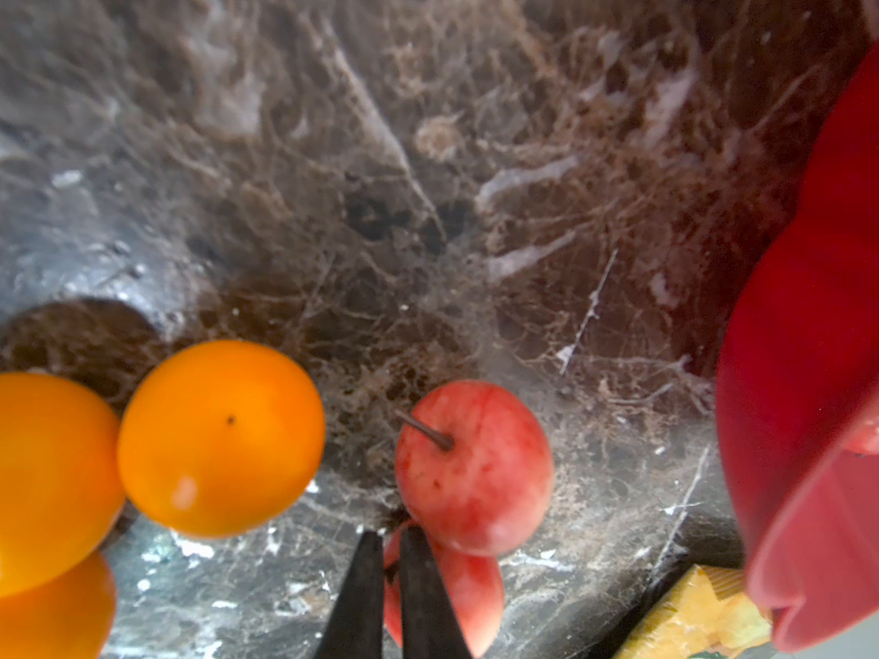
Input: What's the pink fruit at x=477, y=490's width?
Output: approx. 3.3 cm
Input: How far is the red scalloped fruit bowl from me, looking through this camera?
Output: approx. 6.5 cm
